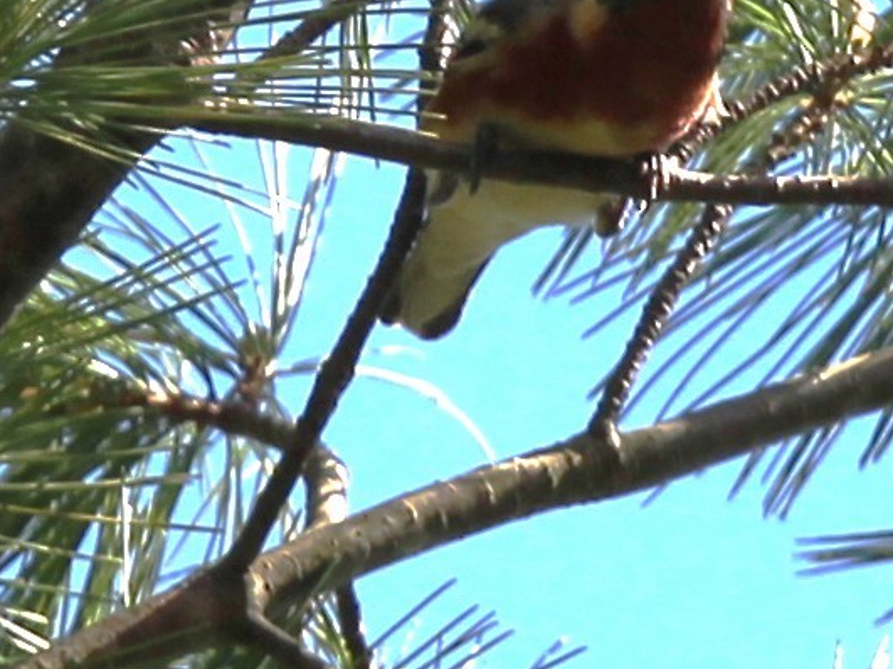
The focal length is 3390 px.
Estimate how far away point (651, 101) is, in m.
0.773
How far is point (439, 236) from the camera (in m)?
0.921
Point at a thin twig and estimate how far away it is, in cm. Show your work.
Pixel: (330, 380)
Endpoints: (236, 568), (421, 179)
Size in the image = √((421 − 236)² + (568 − 179)²) = 431 px
Physical size ≈ 8.7 cm
Distance = focal length × physical size ÷ size in the image = 3390 × 8.7 ÷ 431 = 68.4 cm
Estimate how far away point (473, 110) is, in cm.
81.2
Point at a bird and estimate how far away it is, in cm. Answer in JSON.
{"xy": [565, 100], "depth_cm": 79.4}
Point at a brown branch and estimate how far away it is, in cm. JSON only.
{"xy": [720, 212], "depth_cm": 73.9}
